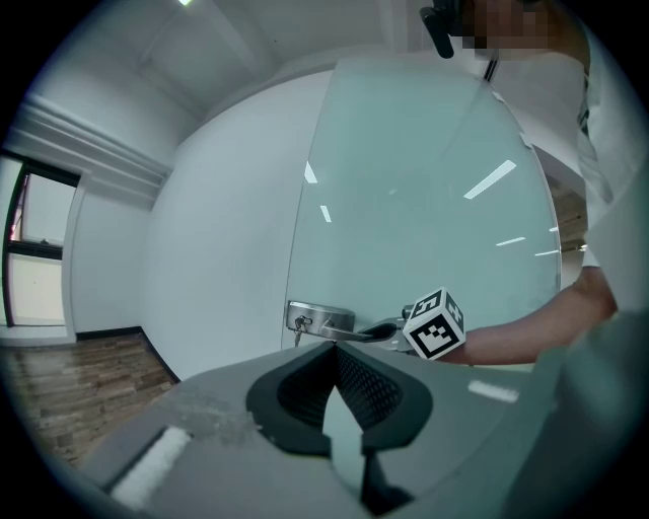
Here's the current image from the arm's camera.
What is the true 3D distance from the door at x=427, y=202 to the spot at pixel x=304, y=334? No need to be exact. Around 45 cm, point to point.
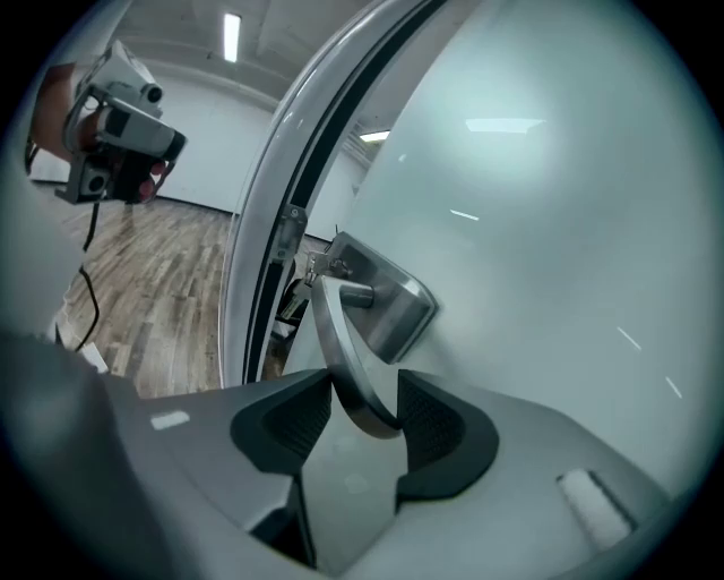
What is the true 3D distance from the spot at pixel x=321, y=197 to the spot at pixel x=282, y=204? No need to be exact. Around 492 cm, point to point.
